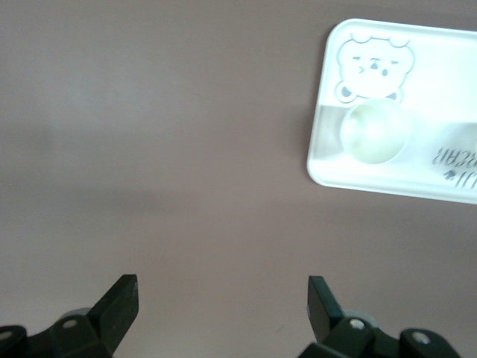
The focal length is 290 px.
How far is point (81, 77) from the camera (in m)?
0.406
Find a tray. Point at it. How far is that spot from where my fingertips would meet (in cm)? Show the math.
Where the fingertips would meet: pixel (222, 291), depth ~ 16.4 cm
Tray: pixel (447, 74), depth ~ 38.3 cm
Forward = object depth - fingertip depth = 38.3 - 16.4 = 21.9 cm
Right of the fingertips ~ 28.7 cm
Down from the fingertips ~ -20.6 cm
Straight-line distance = sqrt(forward**2 + right**2 + down**2) = sqrt(21.9**2 + 28.7**2 + (-20.6)**2) = 41.6 cm
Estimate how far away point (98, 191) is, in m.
0.440
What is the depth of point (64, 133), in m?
0.423
